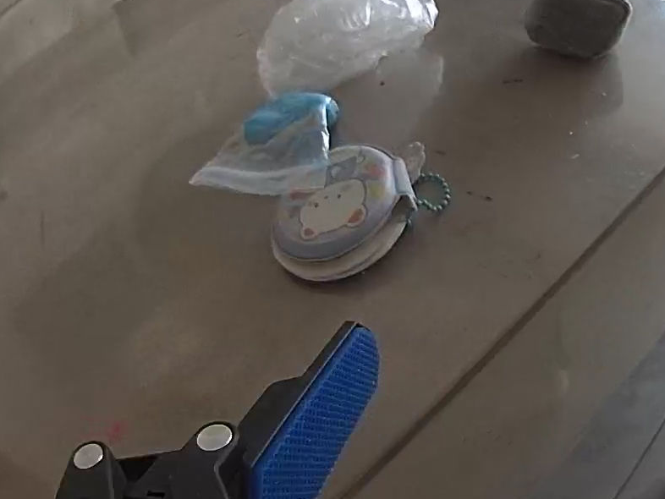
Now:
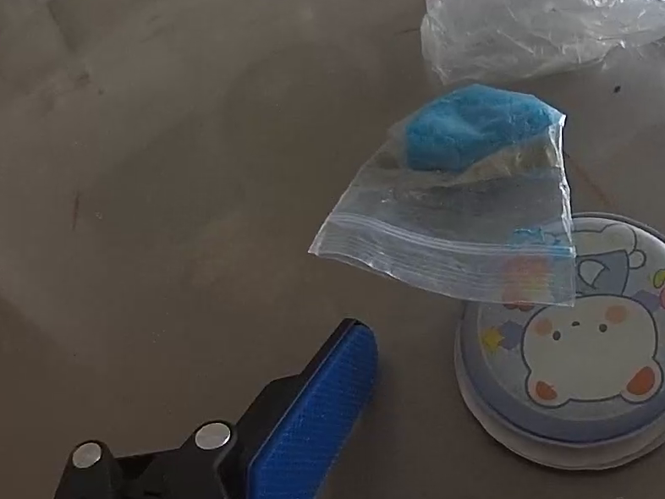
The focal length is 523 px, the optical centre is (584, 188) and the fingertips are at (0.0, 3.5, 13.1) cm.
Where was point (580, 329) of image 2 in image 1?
[328, 199]
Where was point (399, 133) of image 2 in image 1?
[242, 126]
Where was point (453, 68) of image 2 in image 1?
[278, 90]
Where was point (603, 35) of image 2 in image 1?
[369, 49]
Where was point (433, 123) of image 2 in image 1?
[258, 116]
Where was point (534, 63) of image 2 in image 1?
[328, 76]
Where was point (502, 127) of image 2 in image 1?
[294, 109]
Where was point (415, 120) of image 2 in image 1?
[250, 118]
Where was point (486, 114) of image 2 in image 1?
[286, 105]
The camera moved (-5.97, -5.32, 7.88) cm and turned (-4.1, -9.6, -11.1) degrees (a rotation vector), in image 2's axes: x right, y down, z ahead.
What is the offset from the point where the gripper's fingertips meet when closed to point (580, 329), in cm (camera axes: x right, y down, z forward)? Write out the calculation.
In image 1: (328, 199)
Lens distortion: noticeable, but triangulation still works here
With the camera's turn undone = (328, 199) rotated by (4.1, 9.6, 11.1) degrees = (434, 124)
Shift in y = 124 - 329 = -205 px
Pixels from centre = 124 - 188 = -64 px
Depth = (focal length · move down - pixels from centre · move ahead) / shift = (523 · (-5.32) - (-64) · 7.88) / (-205) = (-2782.36 - (-504.32)) / (-205) = -2278.04 / (-205) = 11.1 cm
Right of the camera = (x - centre x) · depth / focal length = (580 - 584) · 11.1 / 523 = -0.1 cm
Down from the camera = (y - centre y) · depth / focal length = (329 - 188) · 11.1 / 523 = 3.0 cm
Offset = (right, down, depth) - fingertips = (-0.1, 3.0, 11.1) - (0.0, 3.5, 13.1) = (-0.1, -0.5, -2.0) cm
Would the fingertips close on that exact spot? yes
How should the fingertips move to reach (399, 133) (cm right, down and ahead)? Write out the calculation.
In image 1: (242, 126)
Lens distortion: too large to triangulate
Depth ≈ 14.0 cm
Right of the camera ≈ -5.2 cm
Down from the camera ≈ -1.6 cm
Offset = (right, down, depth) - fingertips = (-5.2, -1.6, 14.0) - (0.0, 3.5, 13.1) = (-5.2, -5.1, 0.9) cm
Would the fingertips close on that exact spot? no
